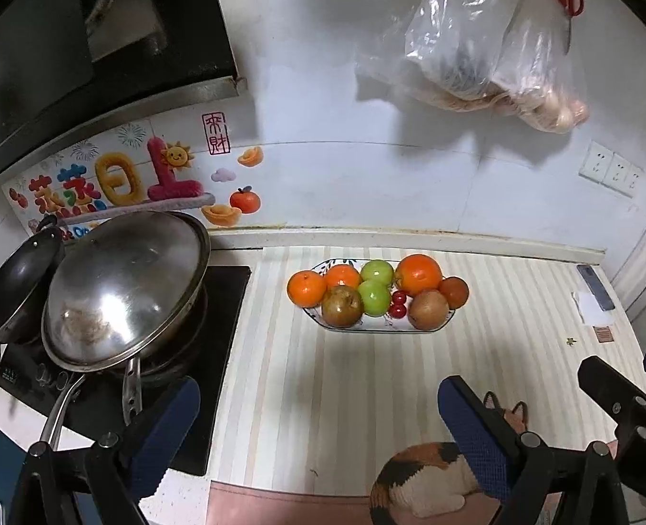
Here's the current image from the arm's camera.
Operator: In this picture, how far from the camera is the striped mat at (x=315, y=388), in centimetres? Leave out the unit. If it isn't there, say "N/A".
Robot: 41.0
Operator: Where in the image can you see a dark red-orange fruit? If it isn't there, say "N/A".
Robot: (x=455, y=292)
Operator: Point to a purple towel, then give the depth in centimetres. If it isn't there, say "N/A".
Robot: N/A
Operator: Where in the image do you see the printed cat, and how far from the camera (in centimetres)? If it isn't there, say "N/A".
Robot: (x=420, y=484), 29.7 cm
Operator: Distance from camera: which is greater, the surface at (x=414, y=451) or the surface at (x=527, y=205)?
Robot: surface at (x=527, y=205)
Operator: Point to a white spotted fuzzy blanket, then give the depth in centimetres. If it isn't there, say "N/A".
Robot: N/A
